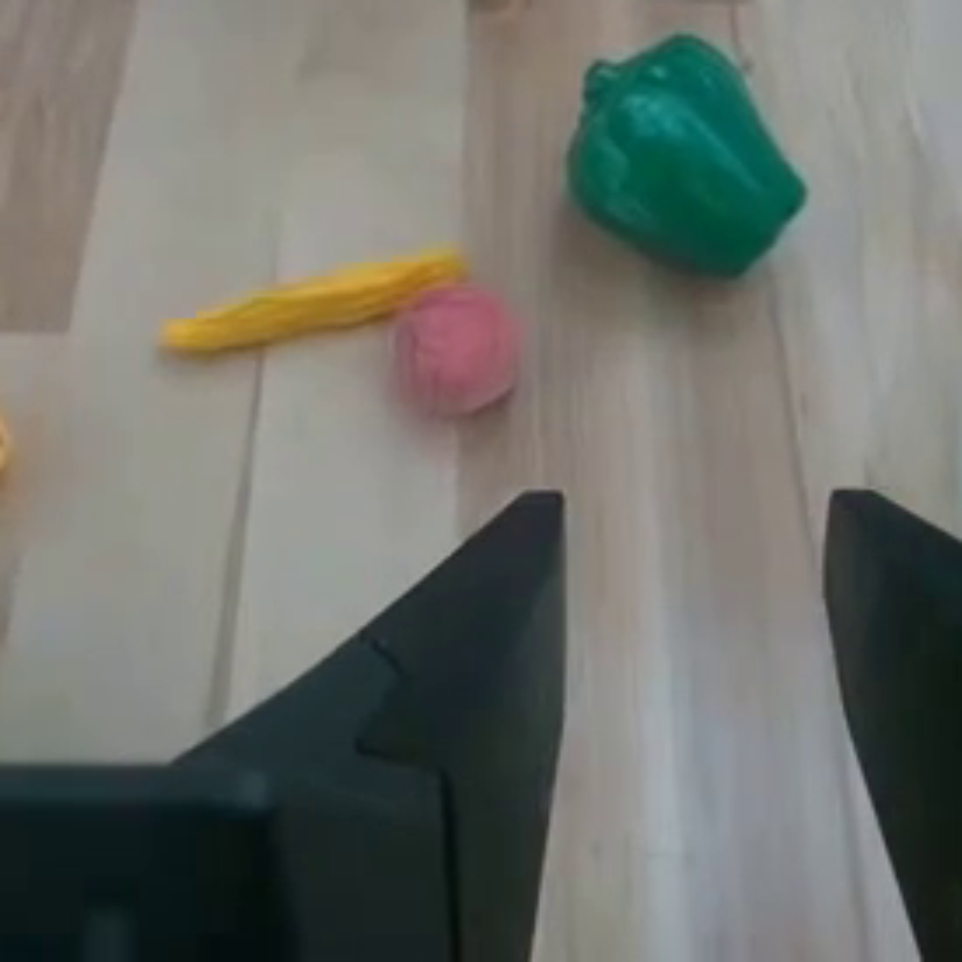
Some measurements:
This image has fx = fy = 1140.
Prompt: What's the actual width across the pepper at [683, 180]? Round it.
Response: Approximately 6 cm.

